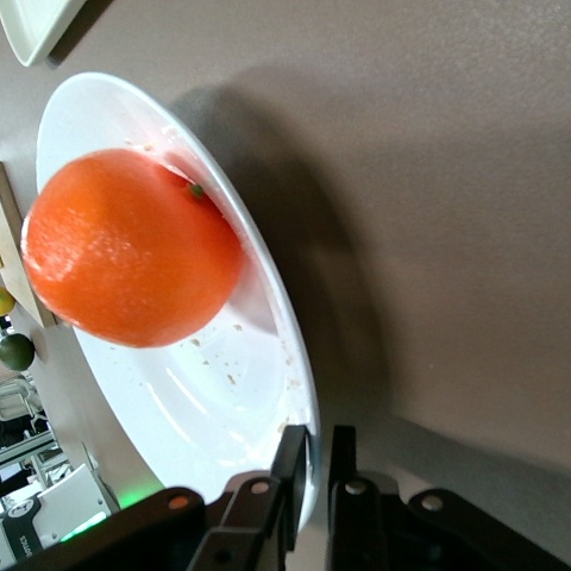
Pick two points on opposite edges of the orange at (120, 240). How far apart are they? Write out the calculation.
Actual span: about 7.3 cm
Edge pixels: (67, 164), (187, 335)
Apparent span = sqrt((187 - 67)^2 + (335 - 164)^2) = 209 px
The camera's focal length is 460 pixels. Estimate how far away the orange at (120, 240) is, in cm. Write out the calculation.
Depth = focal length * actual span / apparent span = 460 * 7.3 / 209 = 16.1 cm
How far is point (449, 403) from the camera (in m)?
0.139
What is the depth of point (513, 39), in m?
0.094
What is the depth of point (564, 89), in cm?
9.0
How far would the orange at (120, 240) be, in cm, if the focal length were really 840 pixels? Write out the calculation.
Depth = focal length * actual span / apparent span = 840 * 7.3 / 209 = 29.3 cm
